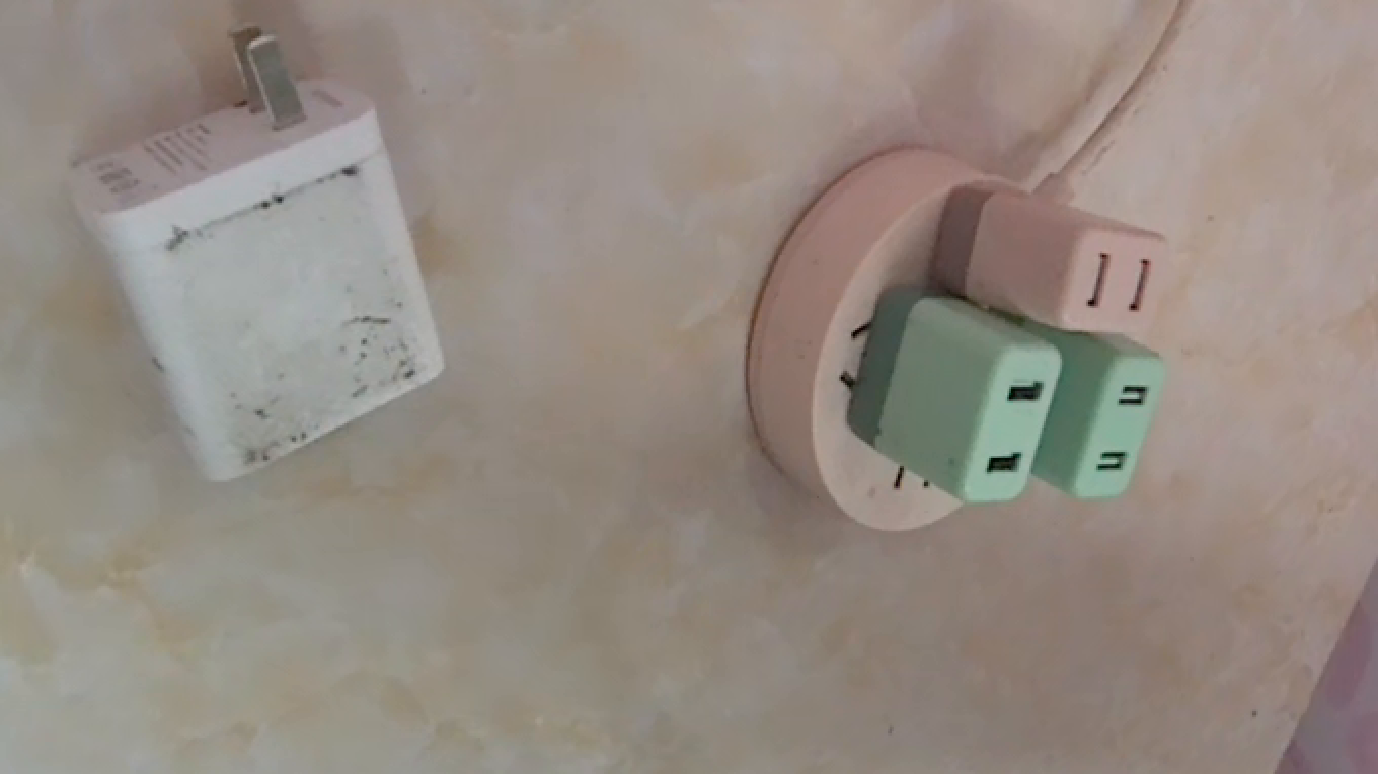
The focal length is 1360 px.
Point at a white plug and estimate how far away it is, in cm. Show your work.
Location: (244, 211)
Endpoints: (131, 304), (394, 182)
Span in the image = √((394 − 131)² + (304 − 182)²) = 290 px
Physical span ≈ 5.1 cm
Depth = focal length × physical span / span in the image = 1360 × 5.1 / 290 = 23.9 cm
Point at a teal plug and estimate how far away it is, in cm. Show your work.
Location: (947, 406)
Endpoints: (860, 366), (1042, 429)
Span in the image = √((1042 − 860)² + (429 − 366)²) = 193 px
Physical span ≈ 5.0 cm
Depth = focal length × physical span / span in the image = 1360 × 5.0 / 193 = 35.2 cm
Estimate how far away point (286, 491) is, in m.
0.306
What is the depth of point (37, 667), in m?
0.285
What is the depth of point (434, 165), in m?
0.301
